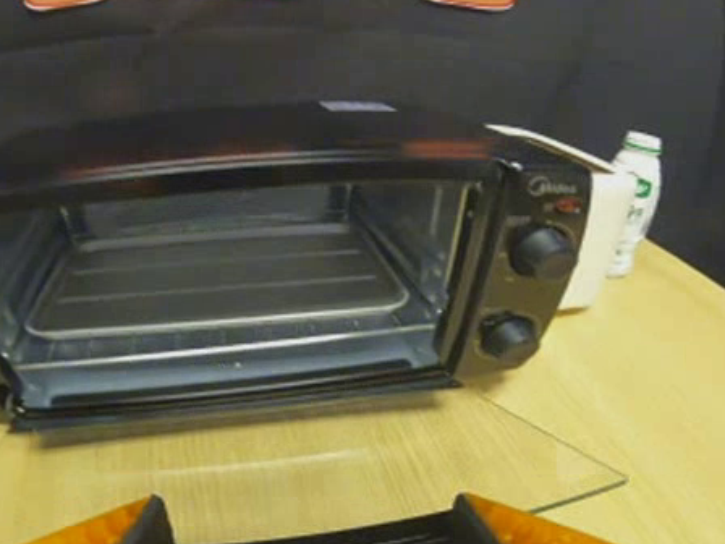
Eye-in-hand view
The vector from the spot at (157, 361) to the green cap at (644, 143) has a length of 52.7 centimeters.
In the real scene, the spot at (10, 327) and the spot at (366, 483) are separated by 25.5 centimeters, point to point.
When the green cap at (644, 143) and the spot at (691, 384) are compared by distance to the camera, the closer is the spot at (691, 384).
